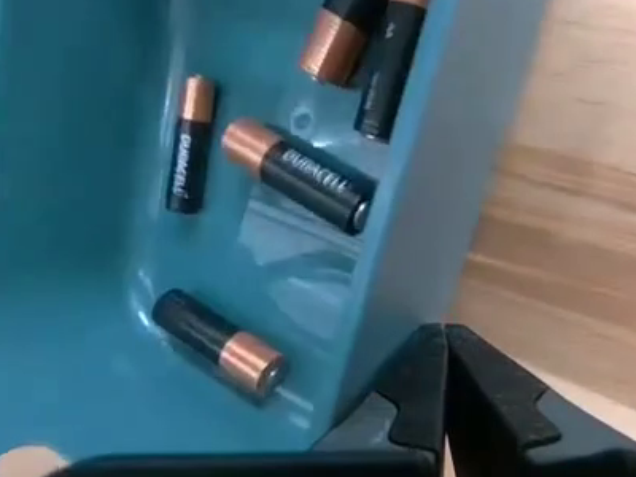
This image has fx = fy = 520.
1. So which is further, the spot at column 147, row 258 or the spot at column 388, row 382? Reply in plain English.
The spot at column 147, row 258 lies farther out.
2. Of the two, the spot at column 161, row 175 and the spot at column 536, row 298, which is closest to the camera? Reply in plain English.
It's the spot at column 536, row 298.
3. Estimate how far from the lens the spot at column 612, row 259 is. Reply in plain English.
Roughly 4.5 inches.
